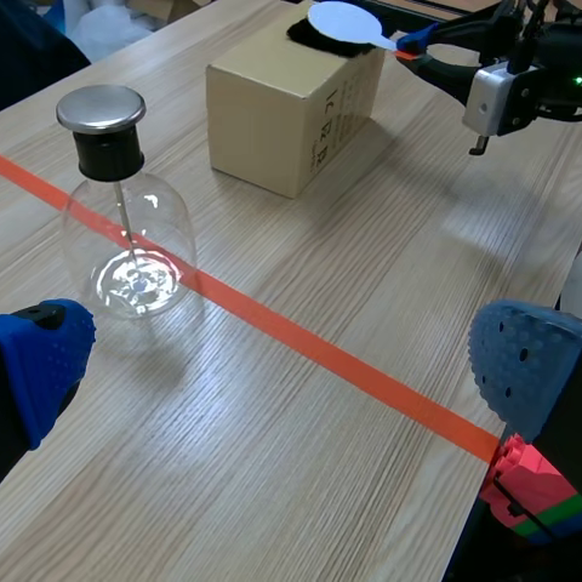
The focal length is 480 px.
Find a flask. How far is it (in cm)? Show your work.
Pixel: (124, 267)
Endpoints: (93, 86), (144, 317)
Apparent size = √((144 - 93)² + (317 - 86)²) = 237 px
True size ≈ 15.7 cm
Depth = focal length × true size / apparent size = 480 × 15.7 / 237 = 31.8 cm
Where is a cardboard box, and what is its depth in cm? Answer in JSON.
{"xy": [287, 102], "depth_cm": 37.8}
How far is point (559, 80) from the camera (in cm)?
34.0
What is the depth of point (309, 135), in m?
0.405
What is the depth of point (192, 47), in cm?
63.6
